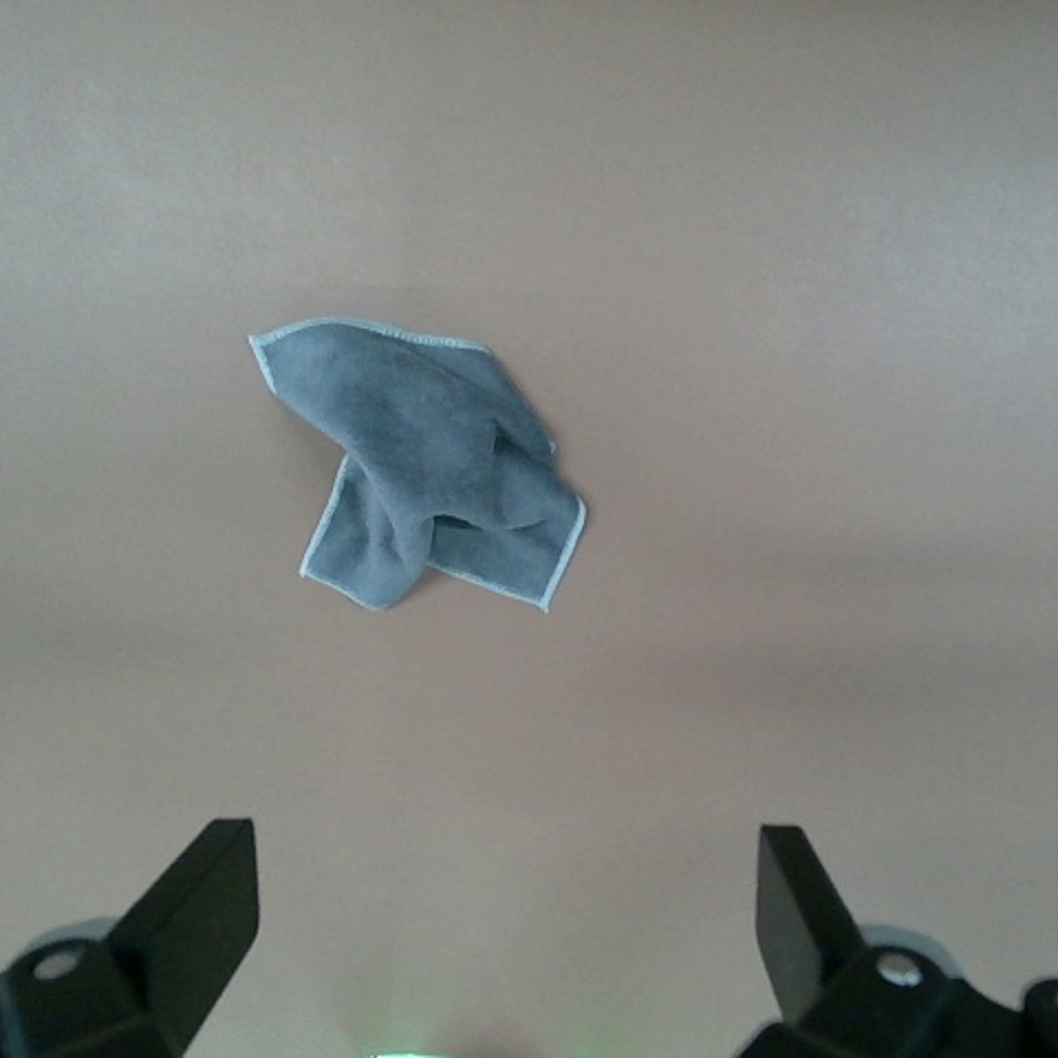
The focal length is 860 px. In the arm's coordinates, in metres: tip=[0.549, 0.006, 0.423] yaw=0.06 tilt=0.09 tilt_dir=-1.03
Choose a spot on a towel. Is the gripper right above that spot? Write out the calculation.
Towel: at (446, 486)
Going straight down, the gripper lands at: (522, 504)
Offset right in the image: about -0.045 m
Offset up in the image: about 0.018 m
Image right, in the arm's axes = (cos(yaw), sin(yaw)) = (cos(0.06), sin(0.06)) = (0.998, 0.060)
Image up, in the arm's axes = (-sin(yaw), cos(yaw)) = (-0.060, 0.998)
Move = offset right * image right + offset up * image up = -0.045 * (0.998, 0.060) + 0.018 * (-0.060, 0.998) = (-0.046, 0.015) m
New position = tip + move = (0.549, 0.006) + (-0.046, 0.015) = (0.503, 0.021) m
Distance to move = sqrt((-0.046)^2 + 0.015^2) = 0.048 m
Lined up (within 0.02 m)? 0.048 >= 0.02, so no
